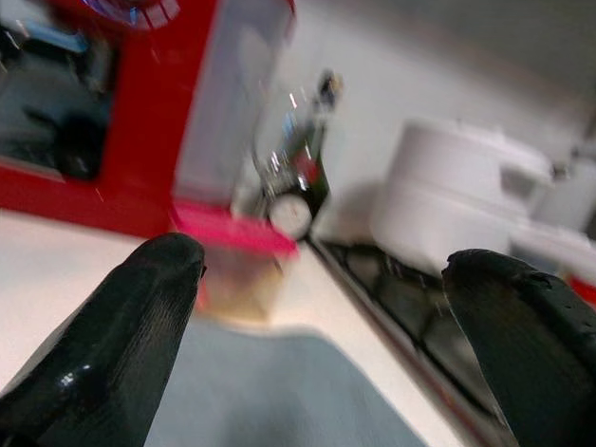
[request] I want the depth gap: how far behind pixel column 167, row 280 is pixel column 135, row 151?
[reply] 284 mm
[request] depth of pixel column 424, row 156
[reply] 465 mm
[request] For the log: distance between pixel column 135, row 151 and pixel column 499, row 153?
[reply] 385 mm
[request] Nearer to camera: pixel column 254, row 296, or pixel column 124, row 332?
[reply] Pixel column 124, row 332
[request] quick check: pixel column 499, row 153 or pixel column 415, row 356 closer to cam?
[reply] Pixel column 415, row 356
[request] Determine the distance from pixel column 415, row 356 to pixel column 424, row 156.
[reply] 250 mm
